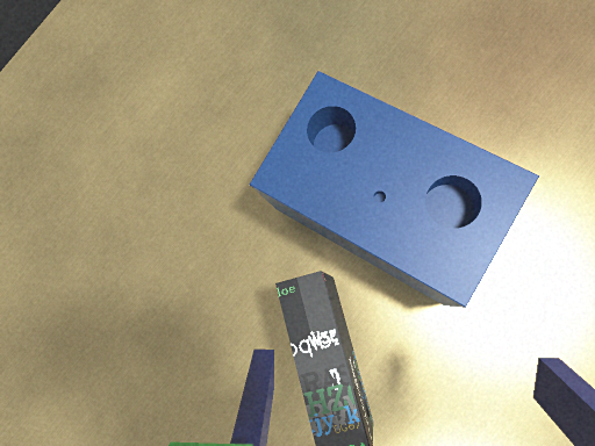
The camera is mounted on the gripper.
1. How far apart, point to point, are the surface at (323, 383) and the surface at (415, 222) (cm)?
8.1
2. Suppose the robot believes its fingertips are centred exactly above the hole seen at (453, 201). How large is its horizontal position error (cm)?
6.8
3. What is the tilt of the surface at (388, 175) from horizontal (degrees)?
0
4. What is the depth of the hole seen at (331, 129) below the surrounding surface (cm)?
2.3
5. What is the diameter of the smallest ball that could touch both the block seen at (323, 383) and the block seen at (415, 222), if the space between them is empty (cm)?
1.8
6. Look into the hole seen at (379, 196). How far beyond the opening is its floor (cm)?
0.5
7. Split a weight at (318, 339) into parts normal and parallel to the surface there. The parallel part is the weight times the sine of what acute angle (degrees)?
0
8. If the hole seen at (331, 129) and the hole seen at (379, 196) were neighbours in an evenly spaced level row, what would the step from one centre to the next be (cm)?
4.0
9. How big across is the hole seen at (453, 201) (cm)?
2.4
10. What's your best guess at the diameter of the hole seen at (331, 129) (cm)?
2.3
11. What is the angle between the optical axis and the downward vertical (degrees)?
14
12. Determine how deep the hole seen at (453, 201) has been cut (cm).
1.6
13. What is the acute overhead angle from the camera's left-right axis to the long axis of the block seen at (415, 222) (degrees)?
31
